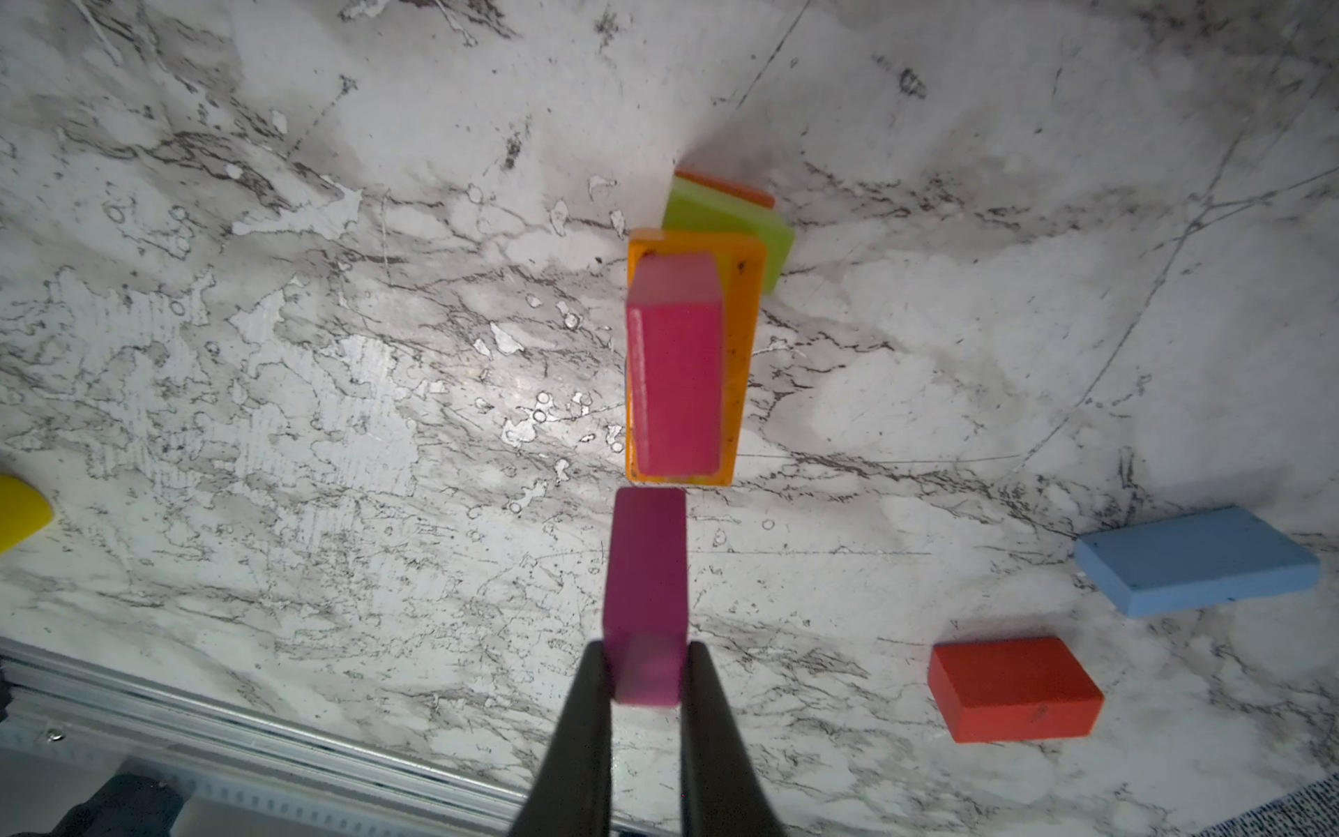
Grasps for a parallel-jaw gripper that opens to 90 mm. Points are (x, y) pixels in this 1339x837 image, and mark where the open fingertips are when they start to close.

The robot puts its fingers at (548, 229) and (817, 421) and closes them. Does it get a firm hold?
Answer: Yes

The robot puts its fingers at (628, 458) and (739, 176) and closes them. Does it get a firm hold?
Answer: Yes

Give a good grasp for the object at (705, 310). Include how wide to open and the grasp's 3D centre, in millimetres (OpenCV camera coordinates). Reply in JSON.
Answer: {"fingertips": [[577, 335], [792, 385]], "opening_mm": 50, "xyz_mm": [8, -9, 106]}

